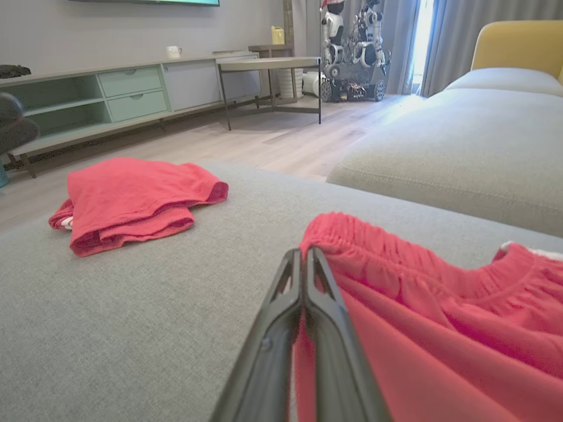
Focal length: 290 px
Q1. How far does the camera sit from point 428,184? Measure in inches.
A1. Around 19.6 inches

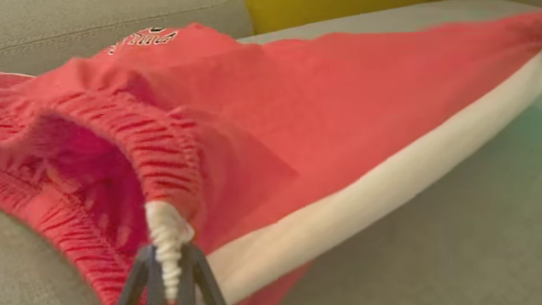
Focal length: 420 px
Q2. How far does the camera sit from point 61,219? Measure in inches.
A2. Around 5.7 inches

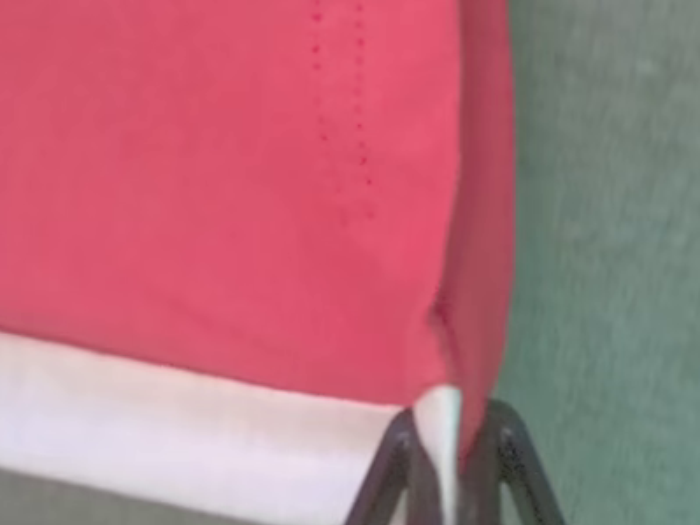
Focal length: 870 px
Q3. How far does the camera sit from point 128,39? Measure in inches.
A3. Around 5.7 inches

